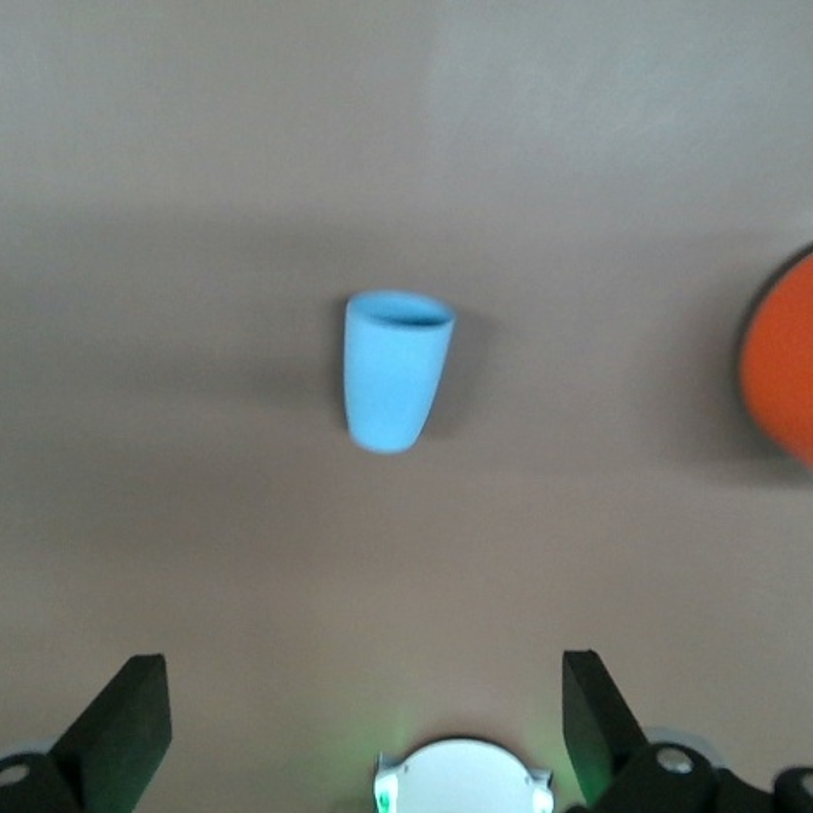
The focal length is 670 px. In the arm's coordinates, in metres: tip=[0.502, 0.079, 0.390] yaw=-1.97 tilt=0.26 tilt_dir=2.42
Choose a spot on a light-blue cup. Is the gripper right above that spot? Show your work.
Light-blue cup: pixel (396, 329)
Spot straight below the gripper: (428, 340)
Error right in the image ≈ -0.021 m
Error up in the image ≈ 0.009 m
Image right, in the arm's axes = (cos(yaw), sin(yaw)) = (cos(-1.97), sin(-1.97)) = (-0.389, -0.921)
Image up, in the arm's axes = (-sin(yaw), cos(yaw)) = (0.921, -0.389)
Move = error right * image right + error up * image up = -0.021 * (-0.389, -0.921) + 0.009 * (0.921, -0.389) = (0.016, 0.016) m
Target = tip + move = (0.502, 0.079) + (0.016, 0.016) = (0.518, 0.095) m
Length of the move = sqrt(0.016^2 + 0.016^2) = 0.023 m
Lined up (within 0.02 m)? 0.023 >= 0.02, so no
